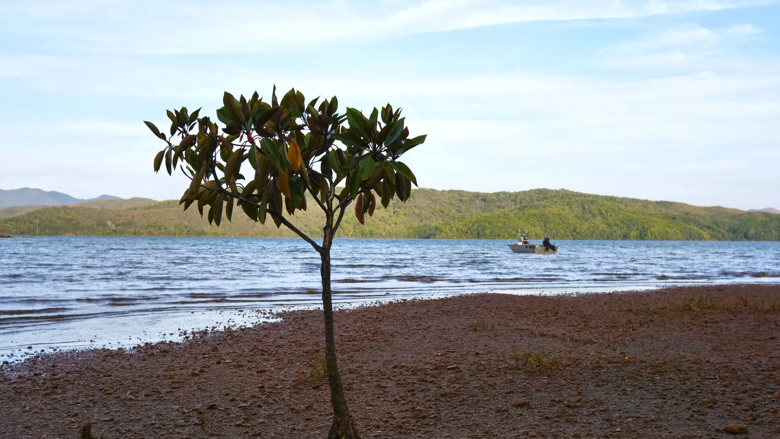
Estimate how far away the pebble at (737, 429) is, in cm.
477.3
